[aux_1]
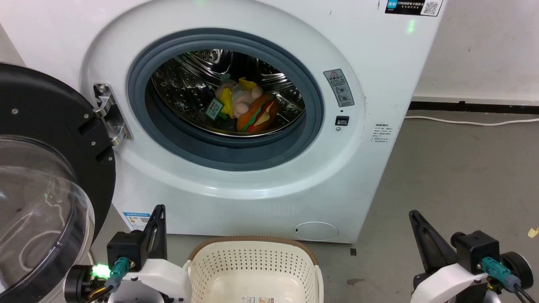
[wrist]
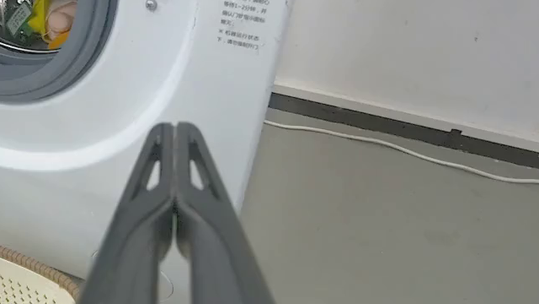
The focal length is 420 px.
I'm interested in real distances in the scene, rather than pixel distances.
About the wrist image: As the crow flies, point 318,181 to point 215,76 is 556 mm.
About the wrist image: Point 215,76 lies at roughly 304 mm from the camera.
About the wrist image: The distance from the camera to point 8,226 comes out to 501 mm.
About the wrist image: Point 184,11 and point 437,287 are 618 mm apart.
